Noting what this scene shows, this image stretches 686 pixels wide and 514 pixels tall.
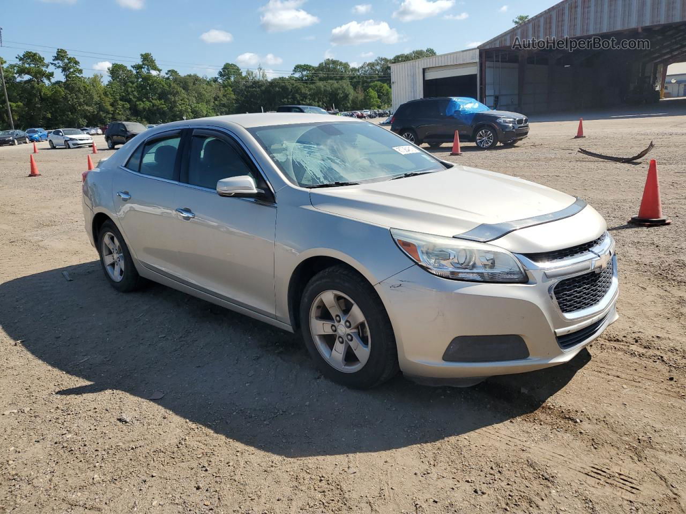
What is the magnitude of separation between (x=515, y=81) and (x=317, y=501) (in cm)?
5023

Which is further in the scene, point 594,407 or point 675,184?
point 675,184

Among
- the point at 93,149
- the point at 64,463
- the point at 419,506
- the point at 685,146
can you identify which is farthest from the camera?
the point at 93,149

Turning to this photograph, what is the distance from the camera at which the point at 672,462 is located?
8.80 ft

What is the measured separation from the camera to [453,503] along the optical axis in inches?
98.8

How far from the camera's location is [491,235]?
120 inches

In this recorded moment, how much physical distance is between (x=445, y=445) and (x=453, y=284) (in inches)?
33.3

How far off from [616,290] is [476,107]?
17509 mm

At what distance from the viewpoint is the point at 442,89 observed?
5144cm

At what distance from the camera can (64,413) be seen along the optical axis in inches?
136

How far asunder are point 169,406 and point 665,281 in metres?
4.35

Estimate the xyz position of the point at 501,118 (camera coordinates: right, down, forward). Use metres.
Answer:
(5.33, -4.66, 18.83)

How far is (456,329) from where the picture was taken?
2975 millimetres

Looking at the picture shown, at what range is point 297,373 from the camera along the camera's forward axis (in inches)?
150

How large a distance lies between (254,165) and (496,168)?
10.6 meters

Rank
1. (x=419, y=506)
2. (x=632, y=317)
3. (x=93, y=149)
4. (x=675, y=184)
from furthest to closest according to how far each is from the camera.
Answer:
(x=93, y=149), (x=675, y=184), (x=632, y=317), (x=419, y=506)

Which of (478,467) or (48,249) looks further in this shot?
(48,249)

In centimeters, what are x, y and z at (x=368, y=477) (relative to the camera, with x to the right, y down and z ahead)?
(12, 108, 272)

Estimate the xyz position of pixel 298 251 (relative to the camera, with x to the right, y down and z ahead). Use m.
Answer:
(-0.28, -0.04, 3.52)

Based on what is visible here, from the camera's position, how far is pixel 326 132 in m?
4.43

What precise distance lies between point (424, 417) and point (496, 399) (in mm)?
475

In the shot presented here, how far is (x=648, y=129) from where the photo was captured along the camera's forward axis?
70.1 feet
